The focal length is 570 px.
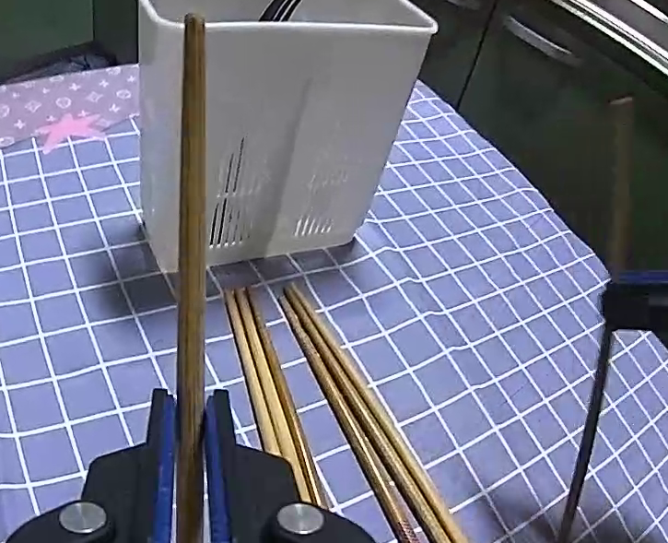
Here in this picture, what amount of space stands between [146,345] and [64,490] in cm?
9.2

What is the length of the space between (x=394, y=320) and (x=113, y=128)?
25.5 cm

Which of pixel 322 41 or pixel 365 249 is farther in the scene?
pixel 365 249

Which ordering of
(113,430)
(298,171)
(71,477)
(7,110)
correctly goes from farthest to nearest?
(7,110), (298,171), (113,430), (71,477)

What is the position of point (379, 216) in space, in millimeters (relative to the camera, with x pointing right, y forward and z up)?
(33, 406, 39)

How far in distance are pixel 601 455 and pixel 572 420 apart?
0.030 m

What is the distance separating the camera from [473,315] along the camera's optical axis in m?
0.364

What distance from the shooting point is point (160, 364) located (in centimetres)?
28.2

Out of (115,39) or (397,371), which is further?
(115,39)

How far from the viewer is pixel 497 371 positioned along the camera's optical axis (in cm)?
33.9

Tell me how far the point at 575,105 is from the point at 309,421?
0.735 meters

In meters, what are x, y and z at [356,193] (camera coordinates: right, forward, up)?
(0.014, 0.339, 0.046)

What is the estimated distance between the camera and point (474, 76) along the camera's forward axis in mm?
910

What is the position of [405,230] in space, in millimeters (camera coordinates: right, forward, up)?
(52, 405, 29)

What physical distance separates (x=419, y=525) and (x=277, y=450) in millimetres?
82

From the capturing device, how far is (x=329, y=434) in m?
0.281

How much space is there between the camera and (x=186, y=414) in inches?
4.46

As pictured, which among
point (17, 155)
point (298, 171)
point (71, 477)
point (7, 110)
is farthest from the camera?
point (7, 110)

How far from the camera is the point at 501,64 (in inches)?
34.06

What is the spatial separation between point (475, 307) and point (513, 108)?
0.628 m

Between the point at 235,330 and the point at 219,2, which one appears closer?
the point at 219,2

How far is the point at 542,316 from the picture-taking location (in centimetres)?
38.3

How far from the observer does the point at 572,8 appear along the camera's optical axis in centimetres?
73.9
